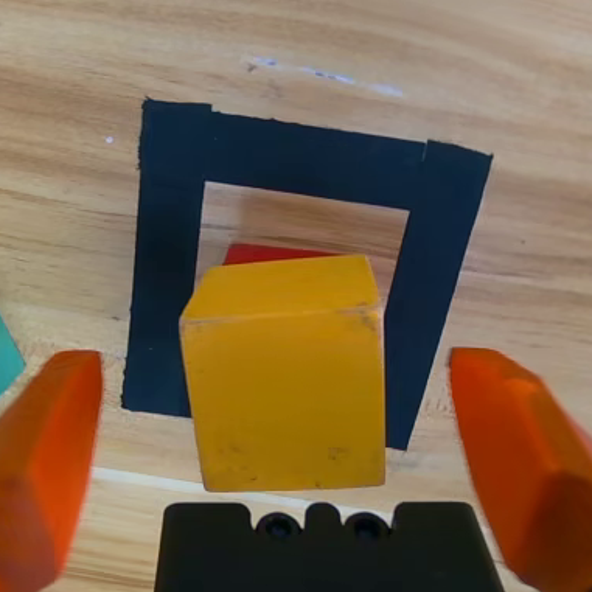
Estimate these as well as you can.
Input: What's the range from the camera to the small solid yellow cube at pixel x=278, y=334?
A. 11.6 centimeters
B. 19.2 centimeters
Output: A. 11.6 centimeters
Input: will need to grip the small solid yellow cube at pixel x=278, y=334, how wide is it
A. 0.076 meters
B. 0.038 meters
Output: B. 0.038 meters
